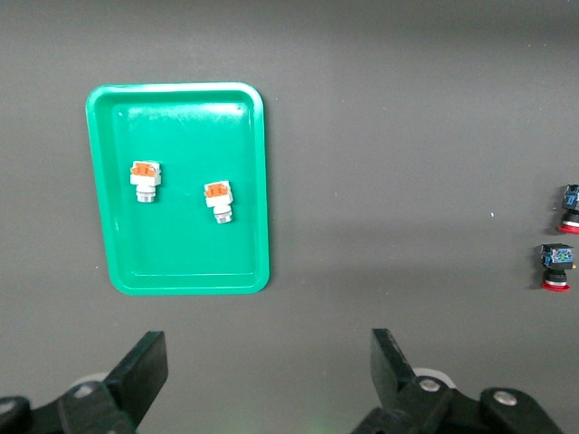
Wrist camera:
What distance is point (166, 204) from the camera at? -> It's 57.6 centimetres away.
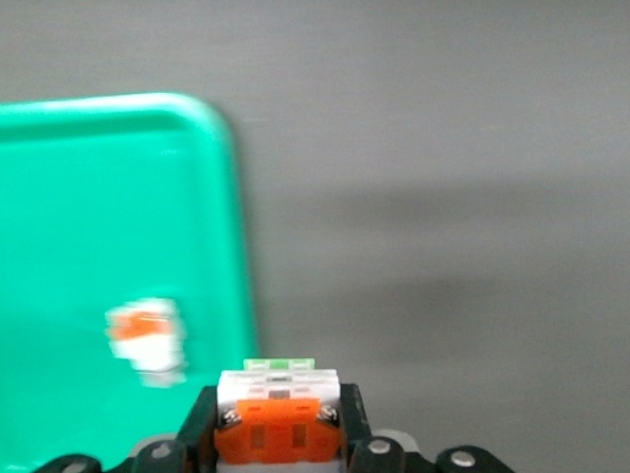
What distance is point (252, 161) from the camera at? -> It's 34.2 centimetres away.
